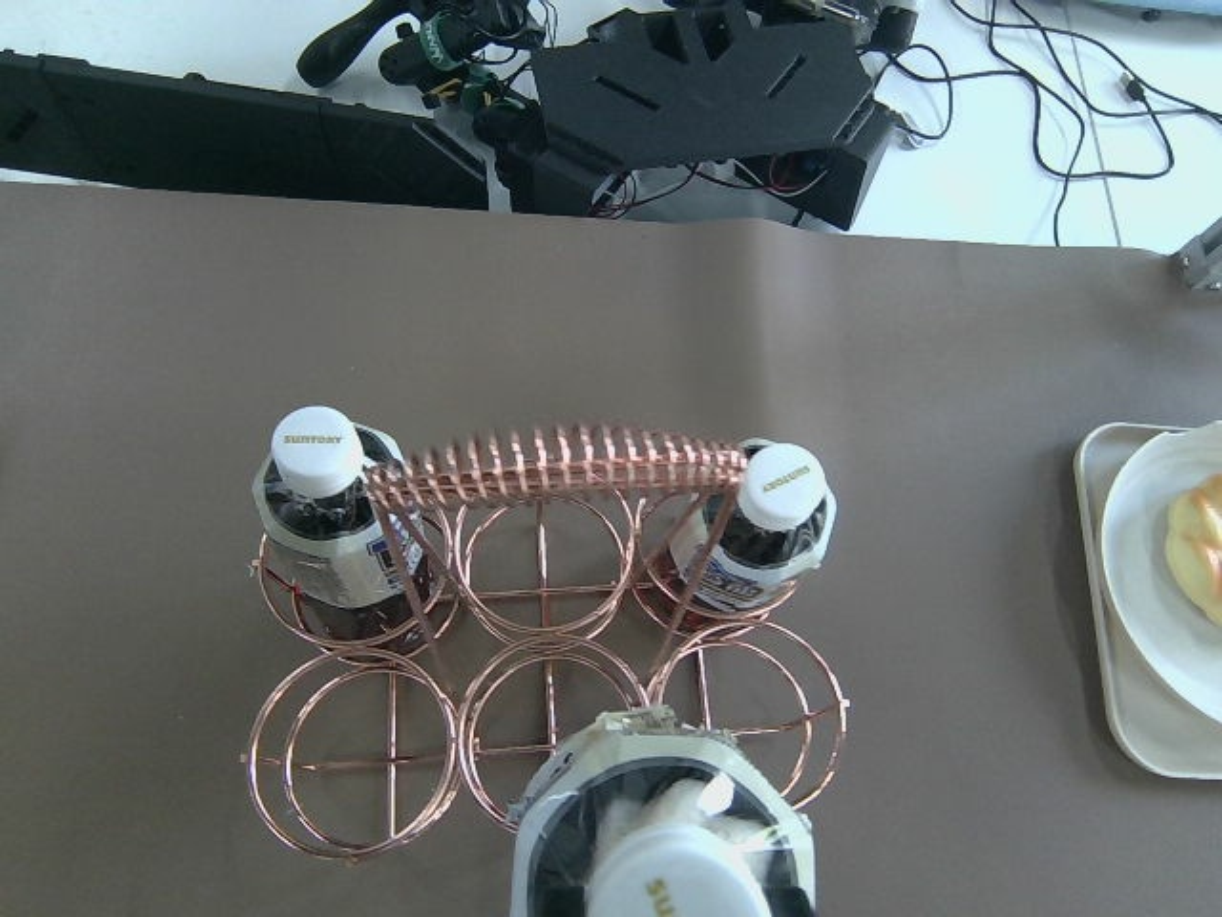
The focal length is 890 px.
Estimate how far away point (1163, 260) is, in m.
0.645
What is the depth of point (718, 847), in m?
0.180
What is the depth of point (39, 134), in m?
0.687
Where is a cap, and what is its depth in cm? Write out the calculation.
Position in the image: (316, 444)
Endpoints: (300, 408), (334, 494)
Span in the image = sqrt((334 - 300)^2 + (494 - 408)^2) = 92 px
Actual span: about 3.3 cm
Depth = focal length * actual span / span in the image = 890 * 3.3 / 92 = 31.9 cm
